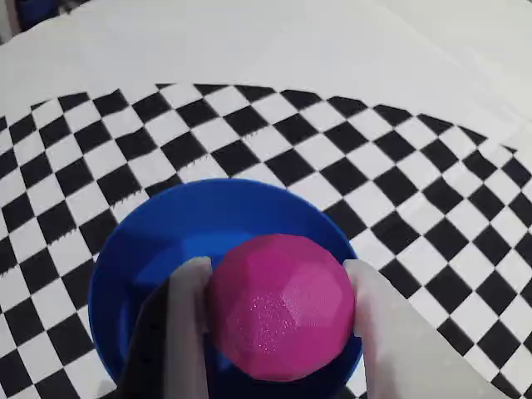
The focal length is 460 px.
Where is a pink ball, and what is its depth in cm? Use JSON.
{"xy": [281, 295], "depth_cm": 10.0}
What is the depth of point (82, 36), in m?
0.29
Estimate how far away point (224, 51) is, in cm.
28.7
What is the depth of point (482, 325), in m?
0.20
